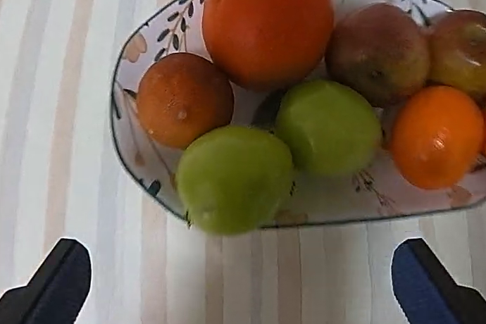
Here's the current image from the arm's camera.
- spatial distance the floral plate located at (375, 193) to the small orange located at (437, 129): 2 inches
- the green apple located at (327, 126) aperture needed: 2 inches
